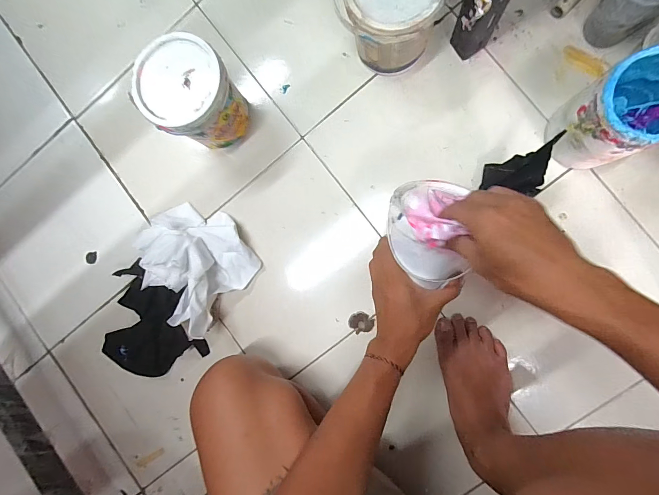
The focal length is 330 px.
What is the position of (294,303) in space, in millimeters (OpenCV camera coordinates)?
(-58, 93, 552)

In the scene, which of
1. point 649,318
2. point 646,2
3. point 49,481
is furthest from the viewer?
point 49,481

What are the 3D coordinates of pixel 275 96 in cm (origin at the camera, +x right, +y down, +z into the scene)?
(-8.9, -25.0, 55.1)

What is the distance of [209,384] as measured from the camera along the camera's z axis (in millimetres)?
426

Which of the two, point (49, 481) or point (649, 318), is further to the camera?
point (49, 481)

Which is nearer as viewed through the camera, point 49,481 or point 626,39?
point 626,39

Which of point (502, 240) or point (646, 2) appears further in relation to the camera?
point (646, 2)

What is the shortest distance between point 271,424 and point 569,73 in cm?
63.7

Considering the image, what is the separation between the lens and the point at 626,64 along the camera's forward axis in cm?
35.5

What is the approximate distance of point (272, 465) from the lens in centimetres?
37.8

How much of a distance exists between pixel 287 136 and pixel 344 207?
0.153 metres

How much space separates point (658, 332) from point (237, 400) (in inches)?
15.94

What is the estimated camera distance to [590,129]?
394 mm

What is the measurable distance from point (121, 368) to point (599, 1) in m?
0.956

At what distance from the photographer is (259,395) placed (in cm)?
41.3

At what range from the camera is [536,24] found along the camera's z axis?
0.498 m

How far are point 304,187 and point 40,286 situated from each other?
0.525 metres

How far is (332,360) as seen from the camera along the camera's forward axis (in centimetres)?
54.2

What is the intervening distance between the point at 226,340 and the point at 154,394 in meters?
0.163

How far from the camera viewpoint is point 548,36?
49.6 centimetres

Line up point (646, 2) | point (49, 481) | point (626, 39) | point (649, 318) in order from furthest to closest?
point (49, 481) → point (626, 39) → point (646, 2) → point (649, 318)

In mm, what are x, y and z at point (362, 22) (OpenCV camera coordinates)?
(41, -277, 409)

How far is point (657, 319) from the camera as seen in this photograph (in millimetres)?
240
